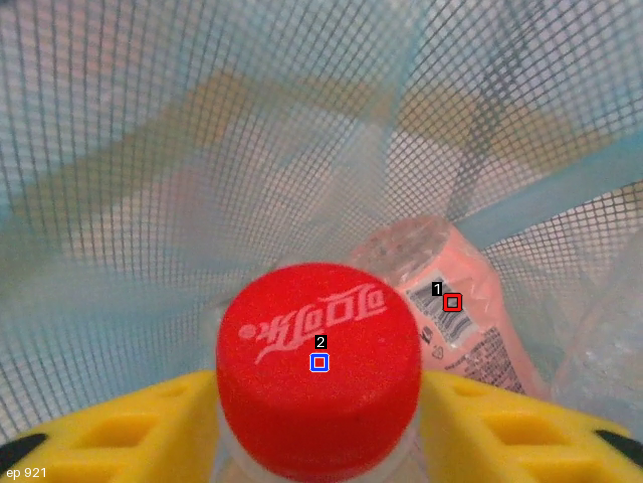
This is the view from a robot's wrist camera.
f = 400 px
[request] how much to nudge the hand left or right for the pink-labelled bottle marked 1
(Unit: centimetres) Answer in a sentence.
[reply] The off-center distance of the pink-labelled bottle marked 1 from the gripper centerline is 5.2 cm to the right.
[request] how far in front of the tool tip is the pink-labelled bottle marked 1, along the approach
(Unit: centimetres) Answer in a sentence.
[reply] Projected onto the approach axis, the distance from the fingertips to the pink-labelled bottle marked 1 comes to 5.8 cm.
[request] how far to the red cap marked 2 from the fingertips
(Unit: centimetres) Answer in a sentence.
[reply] The separation between the fingertips and the red cap marked 2 measures 2.3 cm.
